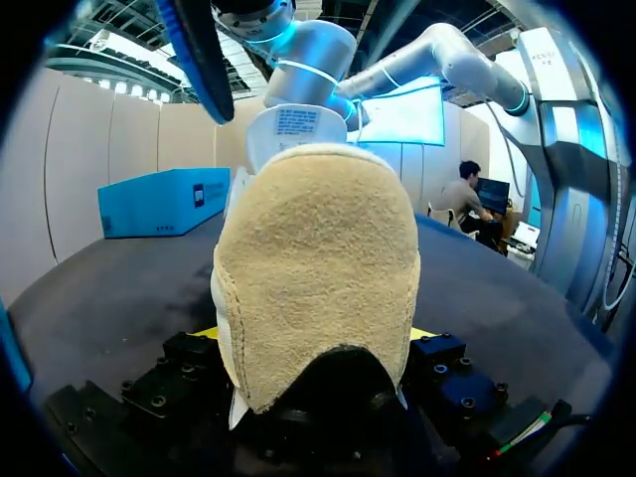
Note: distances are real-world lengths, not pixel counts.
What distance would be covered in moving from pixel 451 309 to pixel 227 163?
2.832 meters

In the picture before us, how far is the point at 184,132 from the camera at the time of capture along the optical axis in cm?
197.1

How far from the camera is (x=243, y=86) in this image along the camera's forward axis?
147.73 inches

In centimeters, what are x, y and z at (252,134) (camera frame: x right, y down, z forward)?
(-4.6, -7.9, 13.3)

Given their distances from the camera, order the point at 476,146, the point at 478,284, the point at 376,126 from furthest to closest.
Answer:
the point at 476,146 → the point at 376,126 → the point at 478,284

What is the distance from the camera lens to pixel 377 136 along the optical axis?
5.536ft

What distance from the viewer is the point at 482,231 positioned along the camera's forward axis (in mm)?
1645

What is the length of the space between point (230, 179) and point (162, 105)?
7.488ft

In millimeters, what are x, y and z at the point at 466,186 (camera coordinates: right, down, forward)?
(1447, -550, 1587)

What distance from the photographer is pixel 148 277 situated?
0.211 meters

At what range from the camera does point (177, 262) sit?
0.851 feet

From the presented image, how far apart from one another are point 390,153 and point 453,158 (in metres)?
0.789

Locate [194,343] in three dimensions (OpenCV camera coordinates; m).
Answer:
(-0.047, 0.038, 0.065)

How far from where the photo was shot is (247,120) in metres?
2.195

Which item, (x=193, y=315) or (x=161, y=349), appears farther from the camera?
(x=193, y=315)

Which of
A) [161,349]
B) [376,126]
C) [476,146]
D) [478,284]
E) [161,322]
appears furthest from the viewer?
[476,146]

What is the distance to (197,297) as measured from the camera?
0.615ft

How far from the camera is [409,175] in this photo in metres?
2.037

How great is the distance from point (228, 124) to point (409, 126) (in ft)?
7.151

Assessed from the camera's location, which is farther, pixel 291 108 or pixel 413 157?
pixel 413 157

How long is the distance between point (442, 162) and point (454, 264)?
223.8 centimetres

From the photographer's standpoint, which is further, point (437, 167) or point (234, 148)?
point (234, 148)

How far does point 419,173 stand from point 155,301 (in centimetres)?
238.4
